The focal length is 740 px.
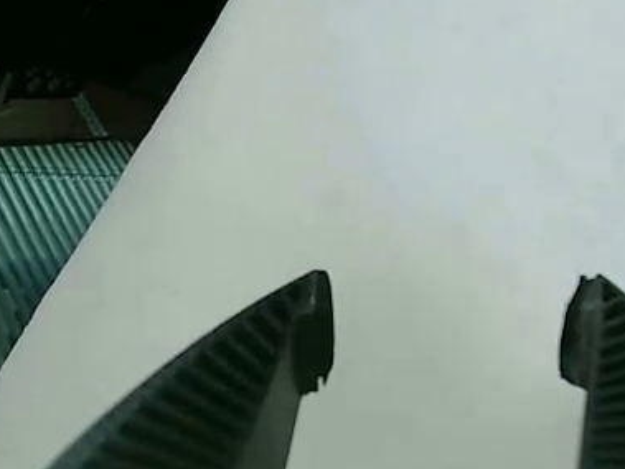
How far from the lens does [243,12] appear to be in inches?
12.87

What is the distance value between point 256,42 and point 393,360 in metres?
0.148

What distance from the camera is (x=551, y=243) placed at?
0.800 feet

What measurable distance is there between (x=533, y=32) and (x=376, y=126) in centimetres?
7.1

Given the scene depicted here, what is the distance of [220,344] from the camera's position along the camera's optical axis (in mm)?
113

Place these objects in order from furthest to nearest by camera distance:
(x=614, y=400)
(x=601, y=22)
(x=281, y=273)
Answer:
(x=281, y=273), (x=601, y=22), (x=614, y=400)

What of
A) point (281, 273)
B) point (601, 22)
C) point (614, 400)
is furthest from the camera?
point (281, 273)

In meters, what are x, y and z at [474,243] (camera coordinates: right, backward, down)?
(0.058, -0.263, 0.003)

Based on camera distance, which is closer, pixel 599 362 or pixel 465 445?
pixel 599 362

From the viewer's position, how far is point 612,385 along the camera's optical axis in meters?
0.099

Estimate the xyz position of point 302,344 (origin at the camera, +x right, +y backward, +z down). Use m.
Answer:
(-0.001, -0.121, 0.018)

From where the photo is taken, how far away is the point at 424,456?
0.927 ft

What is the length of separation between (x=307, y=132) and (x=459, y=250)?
84 mm

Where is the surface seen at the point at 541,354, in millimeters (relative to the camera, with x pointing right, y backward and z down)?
(78, -249, 41)

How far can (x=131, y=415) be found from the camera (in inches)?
3.83

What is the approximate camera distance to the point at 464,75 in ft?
0.853

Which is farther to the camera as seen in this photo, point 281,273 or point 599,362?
point 281,273

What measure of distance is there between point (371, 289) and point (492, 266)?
0.175ft

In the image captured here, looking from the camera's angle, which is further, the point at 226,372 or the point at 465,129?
the point at 465,129

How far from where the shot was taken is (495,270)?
25.8 centimetres

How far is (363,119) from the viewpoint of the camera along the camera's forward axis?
0.949ft

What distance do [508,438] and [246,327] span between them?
172 millimetres

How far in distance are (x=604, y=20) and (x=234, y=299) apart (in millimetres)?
197
